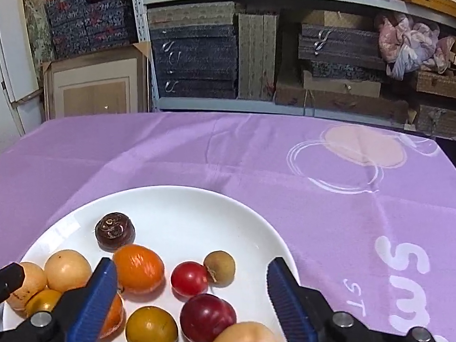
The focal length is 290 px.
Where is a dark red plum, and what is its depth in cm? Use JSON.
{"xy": [208, 318], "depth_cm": 18.1}
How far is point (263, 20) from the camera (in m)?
1.018
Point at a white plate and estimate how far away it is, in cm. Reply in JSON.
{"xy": [196, 206], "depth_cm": 30.6}
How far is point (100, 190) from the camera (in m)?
0.379
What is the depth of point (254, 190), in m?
0.361
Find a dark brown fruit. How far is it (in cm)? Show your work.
Pixel: (114, 231)
Endpoints: (96, 239), (132, 222)
Span in the image = sqrt((132 - 96)^2 + (239 - 222)^2) = 40 px
Physical span: about 4.1 cm
Depth = focal length * physical span / span in the image = 290 * 4.1 / 40 = 29.7 cm
